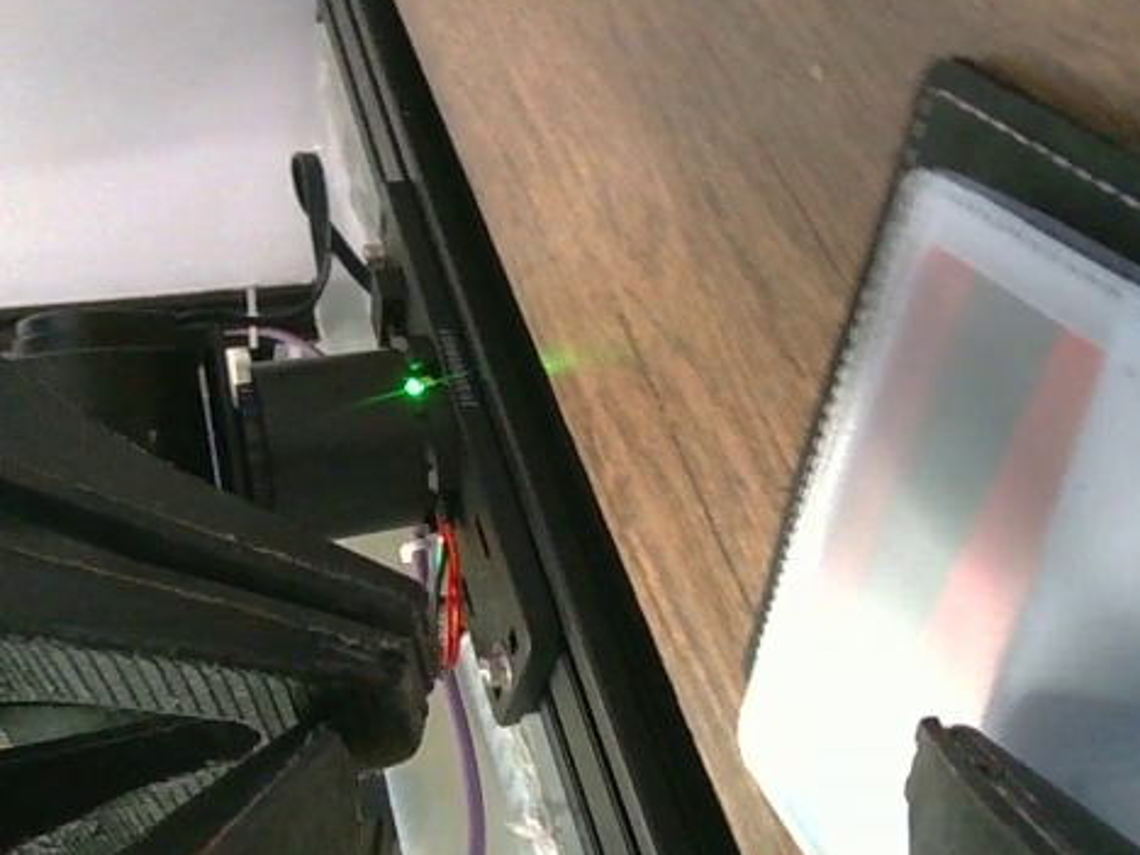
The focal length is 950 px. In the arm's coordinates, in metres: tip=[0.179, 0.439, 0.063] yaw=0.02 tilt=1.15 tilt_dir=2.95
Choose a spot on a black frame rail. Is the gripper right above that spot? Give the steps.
Black frame rail: pixel (573, 654)
Spot straight below the gripper: (867, 717)
Gap right in the image ~ -0.143 m
Gap up in the image ~ -0.062 m (measured in the arm's xy plane; from this camera angle, the point appears above the landing spot)
Image right, in the arm's axes = (cos(yaw), sin(yaw)) = (cos(0.02), sin(0.02)) = (1.000, 0.020)
Image up, in the arm's axes = (-sin(yaw), cos(yaw)) = (-0.020, 1.000)
Move = gap right * image right + gap up * image up = -0.143 * (1.000, 0.020) + (-0.062) * (-0.020, 1.000) = (-0.142, -0.065) m
Target = tip + move = (0.179, 0.439) + (-0.142, -0.065) = (0.037, 0.374) m
Length of the move = sqrt((-0.142)**2 + (-0.065)**2) = 0.156 m
Lined up (within 0.02 m)? 0.156 >= 0.02, so no
